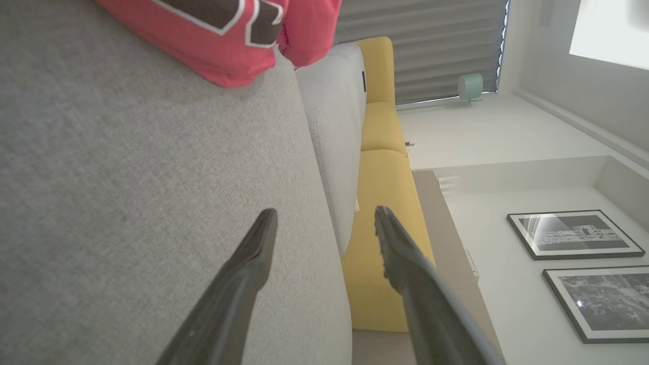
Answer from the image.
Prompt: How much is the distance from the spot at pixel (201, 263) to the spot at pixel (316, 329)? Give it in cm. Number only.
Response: 24.6

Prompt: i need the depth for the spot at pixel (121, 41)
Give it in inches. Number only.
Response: 4.2

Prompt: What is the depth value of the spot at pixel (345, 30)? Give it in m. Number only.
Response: 3.259

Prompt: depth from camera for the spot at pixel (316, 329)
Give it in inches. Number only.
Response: 13.3

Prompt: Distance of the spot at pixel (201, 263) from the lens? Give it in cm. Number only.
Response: 15.1

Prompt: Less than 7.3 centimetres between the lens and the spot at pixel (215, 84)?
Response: no

